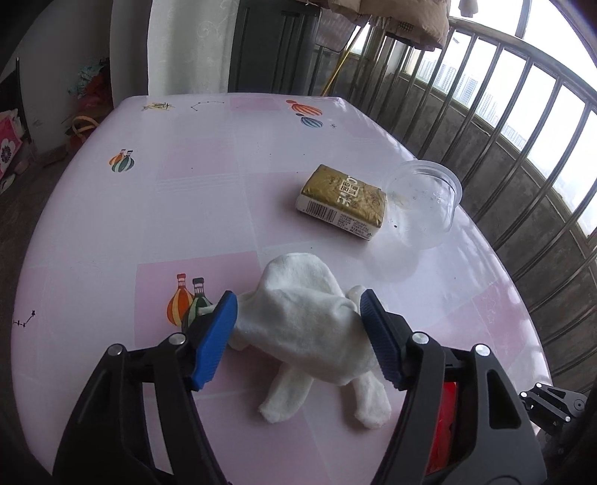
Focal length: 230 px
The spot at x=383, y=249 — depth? About 19.0 cm.
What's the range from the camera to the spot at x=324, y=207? About 18.6 cm.
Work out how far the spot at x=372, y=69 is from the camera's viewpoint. About 117.4 cm.
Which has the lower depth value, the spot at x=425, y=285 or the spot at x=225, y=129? The spot at x=425, y=285.
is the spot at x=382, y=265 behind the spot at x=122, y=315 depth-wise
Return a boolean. True
